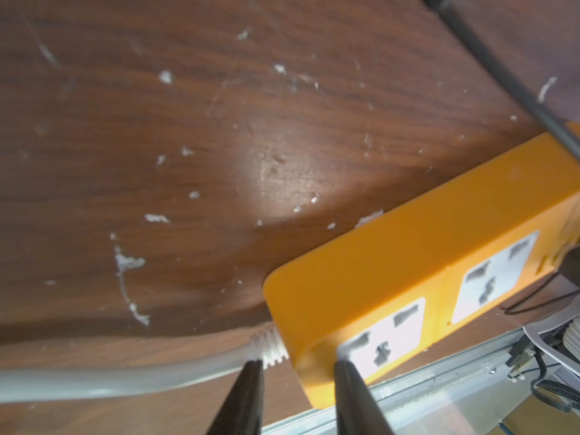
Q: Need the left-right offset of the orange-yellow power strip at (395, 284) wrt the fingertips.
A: Right: 3 centimeters.
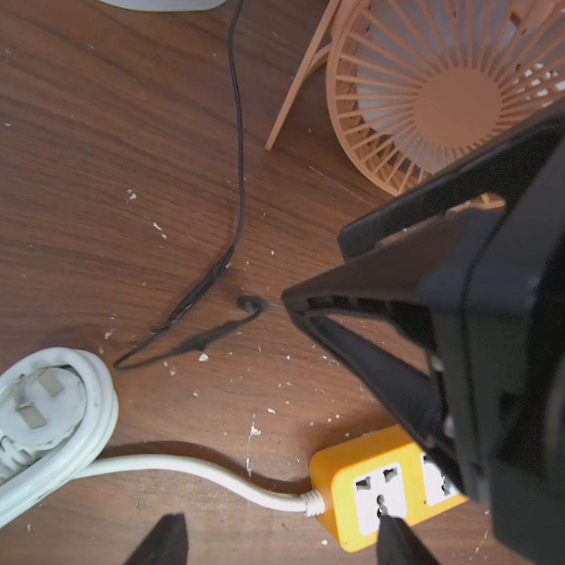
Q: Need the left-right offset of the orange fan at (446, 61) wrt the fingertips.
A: Right: 7 centimeters.
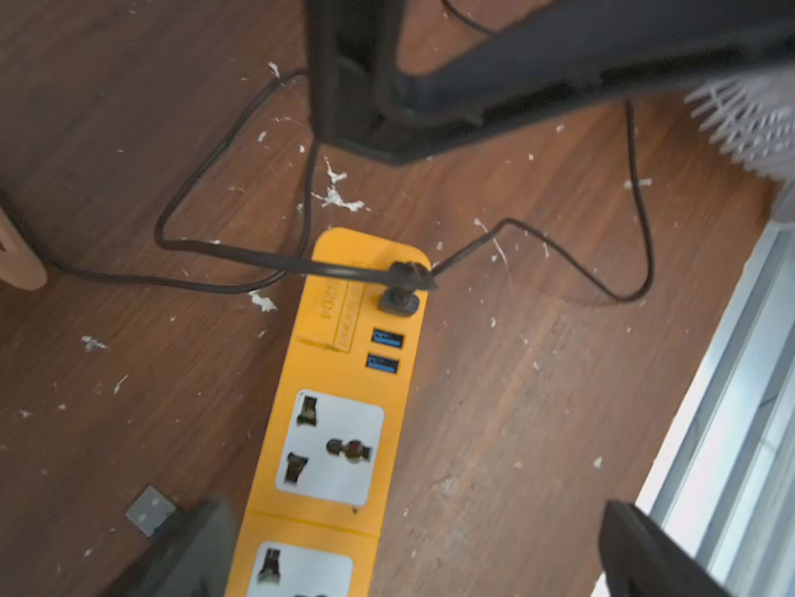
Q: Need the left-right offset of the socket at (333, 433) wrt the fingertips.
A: Left: 3 centimeters.
